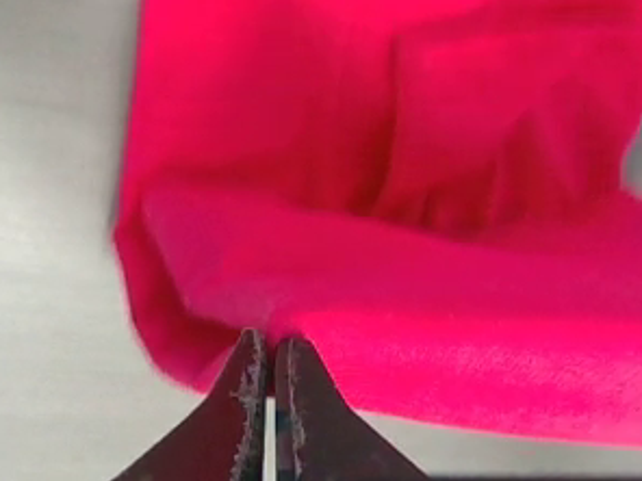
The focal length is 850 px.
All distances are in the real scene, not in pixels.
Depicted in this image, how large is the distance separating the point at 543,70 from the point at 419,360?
20.8cm

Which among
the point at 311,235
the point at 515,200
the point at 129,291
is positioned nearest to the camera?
the point at 311,235

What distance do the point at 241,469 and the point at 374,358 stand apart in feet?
0.299

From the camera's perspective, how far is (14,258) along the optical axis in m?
0.307

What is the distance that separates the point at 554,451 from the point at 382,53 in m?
0.247

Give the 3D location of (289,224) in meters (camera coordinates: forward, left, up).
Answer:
(0.288, 0.011, 0.005)

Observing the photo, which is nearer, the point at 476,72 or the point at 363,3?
the point at 363,3

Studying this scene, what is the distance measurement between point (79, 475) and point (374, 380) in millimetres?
220

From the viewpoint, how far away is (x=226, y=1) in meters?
0.296

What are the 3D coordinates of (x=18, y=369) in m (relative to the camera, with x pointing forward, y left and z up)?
(0.324, 0.117, -0.050)

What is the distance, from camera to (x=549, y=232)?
0.355 metres

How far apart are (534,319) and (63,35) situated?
0.183m

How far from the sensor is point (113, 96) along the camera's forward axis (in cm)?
29.8

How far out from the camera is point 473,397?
19.3 cm

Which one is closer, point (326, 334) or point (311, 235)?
point (326, 334)

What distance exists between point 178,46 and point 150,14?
0.049 feet

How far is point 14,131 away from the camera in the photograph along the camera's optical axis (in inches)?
11.43

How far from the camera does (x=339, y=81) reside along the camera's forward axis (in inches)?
12.81

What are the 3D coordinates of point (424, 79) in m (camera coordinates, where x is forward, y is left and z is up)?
(0.335, -0.040, 0.063)

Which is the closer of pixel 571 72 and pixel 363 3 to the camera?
pixel 363 3

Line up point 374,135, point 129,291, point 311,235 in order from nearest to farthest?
point 311,235
point 129,291
point 374,135

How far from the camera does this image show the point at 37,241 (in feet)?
1.010

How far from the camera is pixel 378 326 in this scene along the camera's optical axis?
175 millimetres
